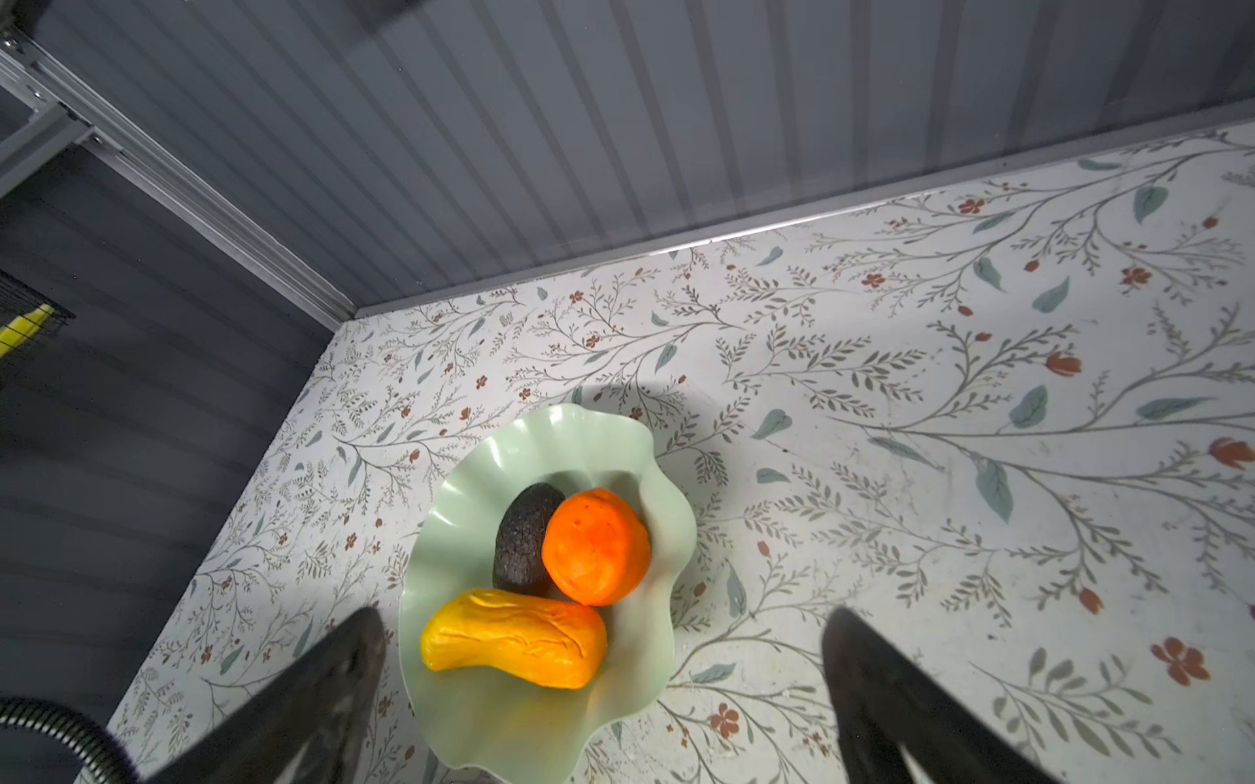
length estimate for the yellow oblong fruit seen at (538, 638) (cm):
11.6
the blackish avocado/the pale green fruit bowl closer to camera:
pale green fruit bowl
